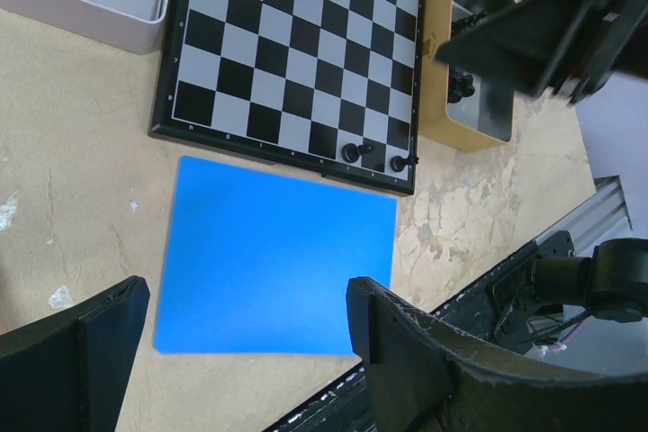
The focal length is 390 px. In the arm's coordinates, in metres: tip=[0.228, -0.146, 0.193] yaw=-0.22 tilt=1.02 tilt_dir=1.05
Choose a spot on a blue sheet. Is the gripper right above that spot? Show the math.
Blue sheet: pixel (275, 236)
Going straight down, the gripper lands at: (160, 274)
Error right in the image ≈ 0.100 m
Error up in the image ≈ 0.035 m
Image right, in the arm's axes = (cos(yaw), sin(yaw)) = (cos(-0.22), sin(-0.22)) = (0.976, -0.218)
Image up, in the arm's axes = (-sin(yaw), cos(yaw)) = (0.218, 0.976)
Move = error right × image right + error up × image up = 0.100 × (0.976, -0.218) + 0.035 × (0.218, 0.976) = (0.105, 0.012) m
New position = tip + move = (0.228, -0.146) + (0.105, 0.012) = (0.333, -0.134) m
Distance to move = √(0.105² + 0.012²) = 0.106 m
Lined up (within 0.02 m)? 0.106 ≥ 0.02, so no
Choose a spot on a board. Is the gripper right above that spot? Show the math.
Board: pixel (289, 76)
Going straight down, the gripper lands at: (160, 274)
Error right in the image ≈ 0.104 m
Error up in the image ≈ 0.180 m
Image right, in the arm's axes = (cos(yaw), sin(yaw)) = (cos(-0.22), sin(-0.22)) = (0.976, -0.218)
Image up, in the arm's axes = (-sin(yaw), cos(yaw)) = (0.218, 0.976)
Move = error right × image right + error up × image up = 0.104 × (0.976, -0.218) + 0.180 × (0.218, 0.976) = (0.141, 0.153) m
New position = tip + move = (0.228, -0.146) + (0.141, 0.153) = (0.369, 0.007) m
Distance to move = √(0.141² + 0.153²) = 0.208 m
Lined up (within 0.02 m)? 0.208 ≥ 0.02, so no
